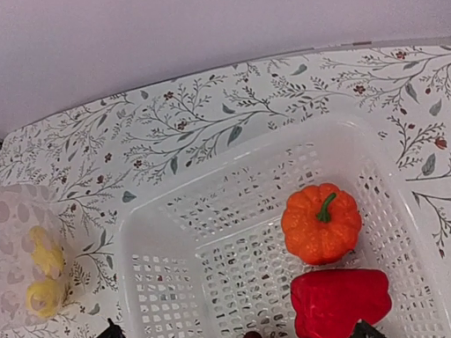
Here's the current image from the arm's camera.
### Quick one: is the orange pumpkin under 11 centimetres wide? Write 1 for yes and 0 for no.
1

### Tell me the distance from the viewpoint to the red pepper. Measure in centimeters. Tell me briefly.
Approximately 22.6 centimetres.

### Say the depth of the orange pumpkin. Measure in centimeters. Tell me briefly.
Around 26.2 centimetres.

